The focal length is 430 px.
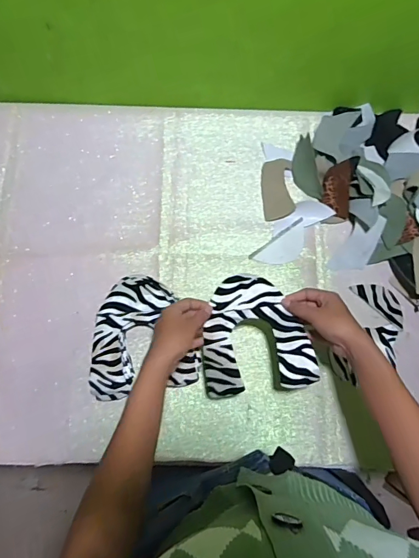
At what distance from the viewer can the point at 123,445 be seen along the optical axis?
1.391 ft

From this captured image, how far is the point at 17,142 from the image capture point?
0.757 meters

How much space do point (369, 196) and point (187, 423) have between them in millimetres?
458

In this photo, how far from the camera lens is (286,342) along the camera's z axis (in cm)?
58.9

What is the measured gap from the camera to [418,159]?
0.731 meters

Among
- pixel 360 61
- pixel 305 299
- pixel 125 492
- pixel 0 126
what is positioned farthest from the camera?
pixel 0 126

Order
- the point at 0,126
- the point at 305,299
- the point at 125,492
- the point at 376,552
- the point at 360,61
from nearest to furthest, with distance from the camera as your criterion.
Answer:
the point at 376,552 < the point at 125,492 < the point at 305,299 < the point at 360,61 < the point at 0,126

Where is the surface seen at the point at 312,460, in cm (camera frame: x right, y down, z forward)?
(15.7, 27.5, 64.4)

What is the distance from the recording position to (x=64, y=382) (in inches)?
26.02

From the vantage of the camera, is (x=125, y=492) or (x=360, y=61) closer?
(x=125, y=492)

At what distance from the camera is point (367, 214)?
2.220 ft

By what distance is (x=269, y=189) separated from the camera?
0.733 metres

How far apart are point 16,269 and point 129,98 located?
0.348m

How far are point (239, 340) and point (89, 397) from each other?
24.9 cm

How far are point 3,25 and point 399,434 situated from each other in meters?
0.756

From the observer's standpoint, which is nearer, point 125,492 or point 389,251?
point 125,492

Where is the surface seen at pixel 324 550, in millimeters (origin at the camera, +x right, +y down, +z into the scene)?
(74, 176, 276)

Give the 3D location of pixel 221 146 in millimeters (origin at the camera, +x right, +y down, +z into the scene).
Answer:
(22, -238, 760)

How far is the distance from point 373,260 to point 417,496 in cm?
37.9

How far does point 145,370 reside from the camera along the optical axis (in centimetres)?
48.7

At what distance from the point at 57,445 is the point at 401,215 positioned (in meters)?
0.650

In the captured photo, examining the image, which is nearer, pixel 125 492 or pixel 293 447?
pixel 125 492

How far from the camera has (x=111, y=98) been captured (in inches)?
28.64
